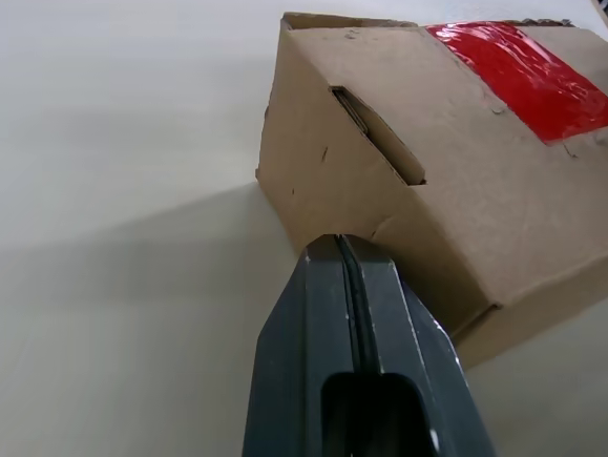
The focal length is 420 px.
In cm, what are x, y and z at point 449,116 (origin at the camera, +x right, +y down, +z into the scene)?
(3.6, -2.7, 10.0)

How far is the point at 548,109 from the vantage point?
0.363 feet

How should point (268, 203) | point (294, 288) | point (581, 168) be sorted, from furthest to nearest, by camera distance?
point (268, 203), point (581, 168), point (294, 288)

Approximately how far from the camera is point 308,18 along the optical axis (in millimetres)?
111

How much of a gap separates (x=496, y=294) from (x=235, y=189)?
0.326 ft

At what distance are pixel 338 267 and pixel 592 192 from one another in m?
0.068

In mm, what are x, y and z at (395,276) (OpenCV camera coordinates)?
(16, 8, 72)

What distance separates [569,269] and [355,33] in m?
0.080

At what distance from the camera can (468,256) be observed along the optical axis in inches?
2.88

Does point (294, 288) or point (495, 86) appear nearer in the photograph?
point (294, 288)

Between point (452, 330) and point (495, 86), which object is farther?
point (495, 86)

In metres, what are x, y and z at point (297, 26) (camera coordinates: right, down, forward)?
(-0.002, -0.055, 0.111)

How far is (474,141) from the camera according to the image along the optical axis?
9.7 cm

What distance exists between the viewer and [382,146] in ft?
0.297

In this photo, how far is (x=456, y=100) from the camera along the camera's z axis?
105 mm

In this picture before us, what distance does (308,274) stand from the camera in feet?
0.229

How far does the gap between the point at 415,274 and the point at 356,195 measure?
2.3 centimetres

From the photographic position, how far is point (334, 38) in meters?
0.108

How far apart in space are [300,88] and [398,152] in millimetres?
33

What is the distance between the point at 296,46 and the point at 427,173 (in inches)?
1.87

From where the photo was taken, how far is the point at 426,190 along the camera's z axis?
0.081 meters

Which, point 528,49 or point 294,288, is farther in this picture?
point 528,49

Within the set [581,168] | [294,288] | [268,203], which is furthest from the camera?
[268,203]
